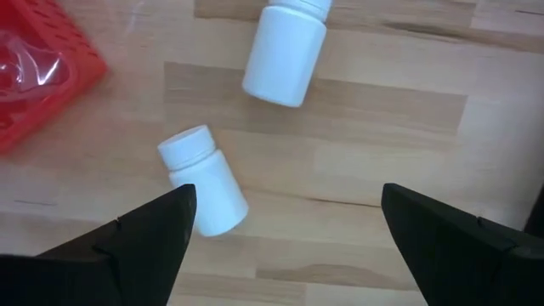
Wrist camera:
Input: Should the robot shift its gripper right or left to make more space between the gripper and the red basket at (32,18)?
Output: right
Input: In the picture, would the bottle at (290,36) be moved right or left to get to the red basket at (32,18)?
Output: left
